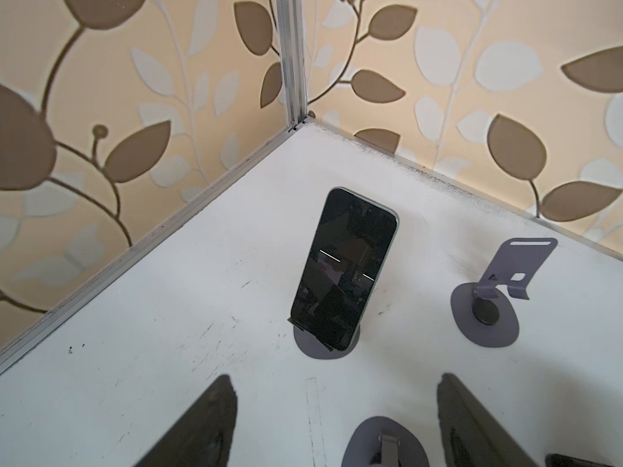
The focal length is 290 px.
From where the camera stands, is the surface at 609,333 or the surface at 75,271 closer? Weighing the surface at 609,333 against the surface at 75,271 for camera distance, the nearer is the surface at 609,333.
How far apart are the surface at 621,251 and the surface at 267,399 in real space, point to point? The distance separating the surface at 621,251 and the surface at 267,399 is roughly 56.7 cm.
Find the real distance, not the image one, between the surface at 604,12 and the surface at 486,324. The Euclidean distance from the surface at 604,12 to the surface at 486,324 measures 35.8 cm.
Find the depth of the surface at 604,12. The surface at 604,12 sits 28.3 cm from the camera.
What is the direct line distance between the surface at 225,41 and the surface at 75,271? The surface at 225,41 and the surface at 75,271 are 38.7 cm apart.
